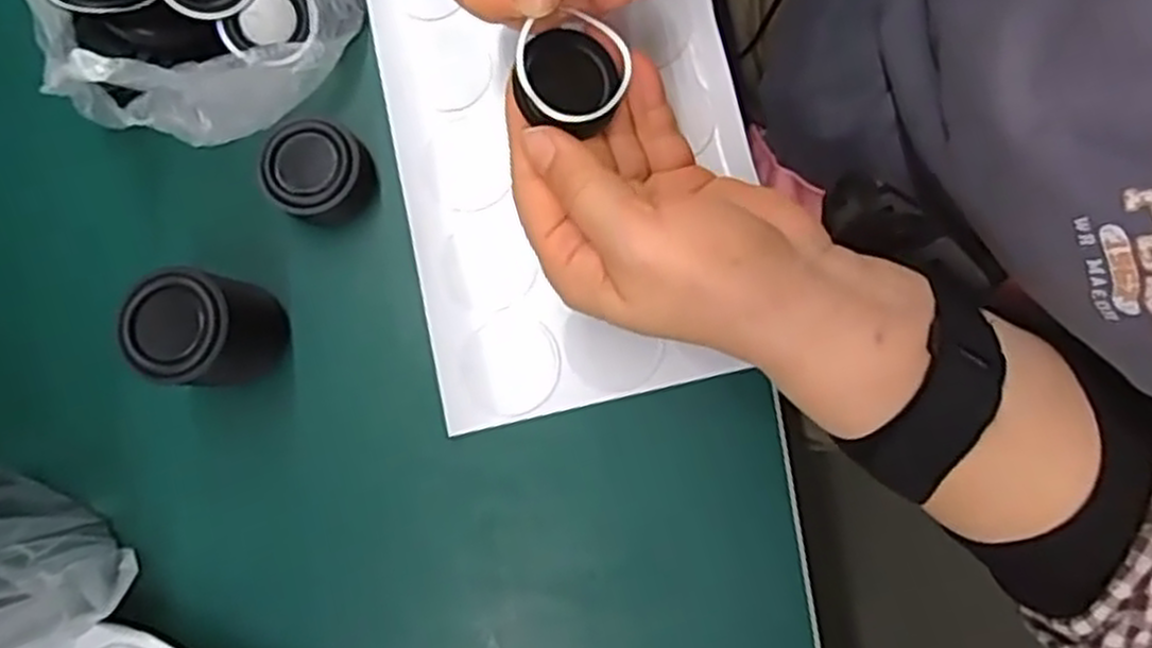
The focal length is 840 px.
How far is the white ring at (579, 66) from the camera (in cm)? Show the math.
Opposite edges: (576, 10), (576, 136)
True span ≈ 4.1 cm
Apparent span = 136 - 10 = 126 px
Distance = focal length * true span / apparent span = 840 * 4.1 / 126 = 27.3 cm
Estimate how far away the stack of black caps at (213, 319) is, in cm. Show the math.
Opposite edges: (117, 328), (290, 328)
True span ≈ 6.5 cm
Apparent span = 290 - 117 = 173 px
Distance = focal length * true span / apparent span = 840 * 6.5 / 173 = 31.6 cm
